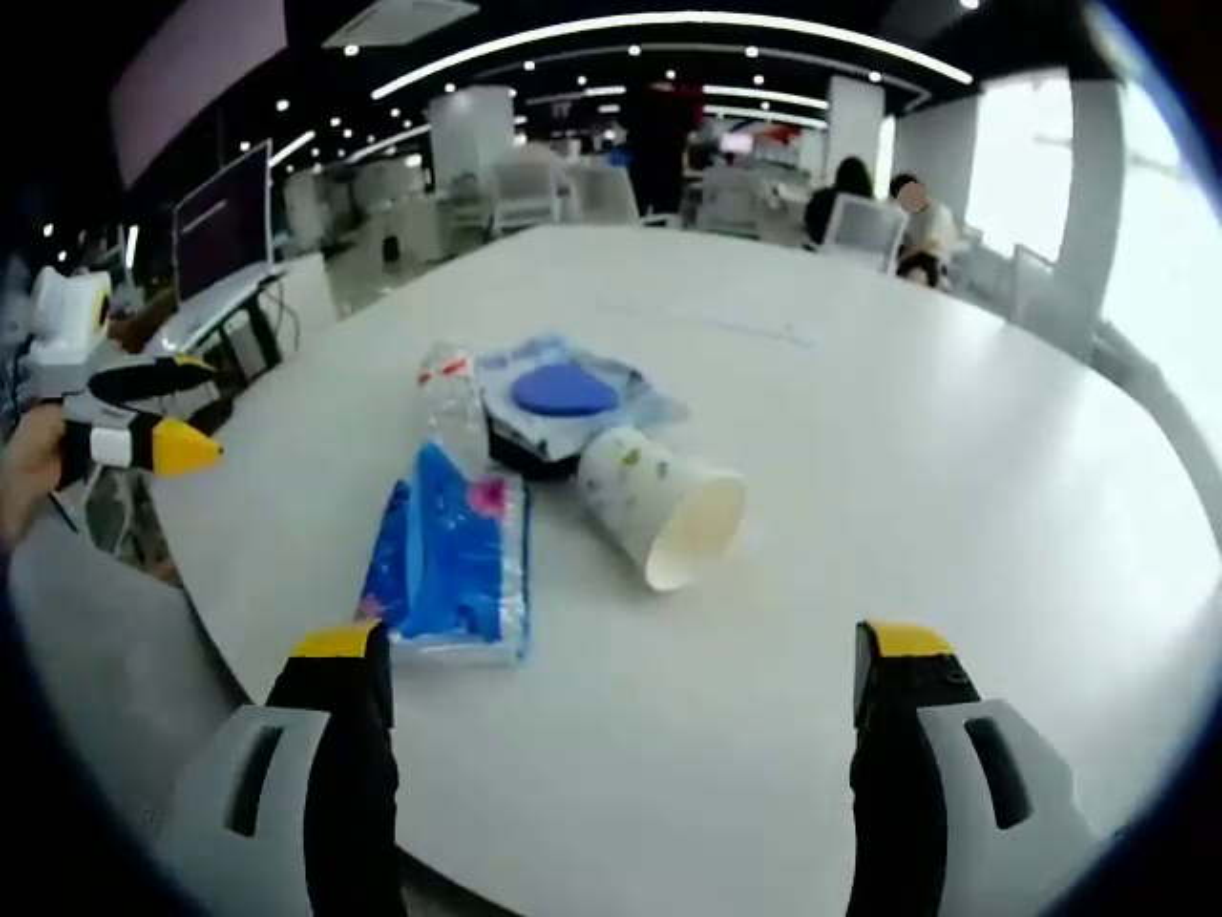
From the camera's viewpoint, the closer of the cup and the blue disc is the cup.
Width-wise, the cup comes in at 0.056 m.
The longest visible dimension of the cup is 0.093 m.
